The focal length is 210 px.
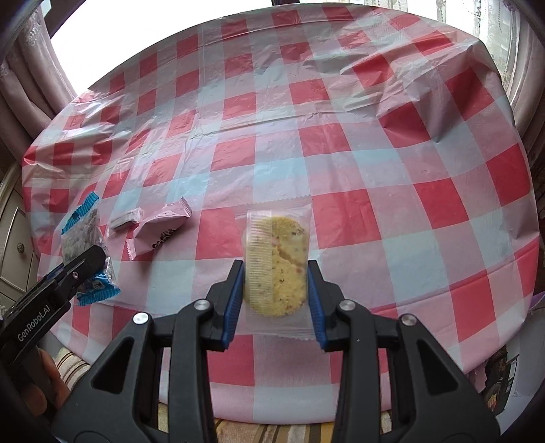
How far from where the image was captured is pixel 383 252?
6.14 inches

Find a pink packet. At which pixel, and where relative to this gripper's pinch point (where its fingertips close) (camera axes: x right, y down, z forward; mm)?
(160, 232), offset (-120, -16, 64)

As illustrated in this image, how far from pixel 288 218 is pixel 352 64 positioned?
0.301 metres

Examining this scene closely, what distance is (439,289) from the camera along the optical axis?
0.415 feet

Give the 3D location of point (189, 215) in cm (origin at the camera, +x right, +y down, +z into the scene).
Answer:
(-8.7, 0.3, 19.9)

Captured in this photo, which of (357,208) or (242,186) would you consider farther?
(242,186)

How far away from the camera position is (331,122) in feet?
0.822

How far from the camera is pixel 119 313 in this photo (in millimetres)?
161

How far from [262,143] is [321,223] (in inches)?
5.15

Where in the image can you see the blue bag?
[85, 245]

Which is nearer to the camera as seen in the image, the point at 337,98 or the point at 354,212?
the point at 354,212

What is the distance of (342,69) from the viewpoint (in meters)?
0.273

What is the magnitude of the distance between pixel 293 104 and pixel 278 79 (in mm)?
72

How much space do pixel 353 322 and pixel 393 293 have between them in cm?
9.7

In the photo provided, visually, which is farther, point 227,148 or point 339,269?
point 227,148

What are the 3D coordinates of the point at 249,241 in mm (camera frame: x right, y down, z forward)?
(-15, 16, 118)

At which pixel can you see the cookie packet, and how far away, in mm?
(276, 259), 112 mm

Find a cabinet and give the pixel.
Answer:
(14,245)

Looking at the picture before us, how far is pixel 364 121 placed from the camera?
24.3 centimetres

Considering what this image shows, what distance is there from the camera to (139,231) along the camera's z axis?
18.0 cm

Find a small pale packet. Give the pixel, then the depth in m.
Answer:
(126,220), 0.212 m

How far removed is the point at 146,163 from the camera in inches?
11.23
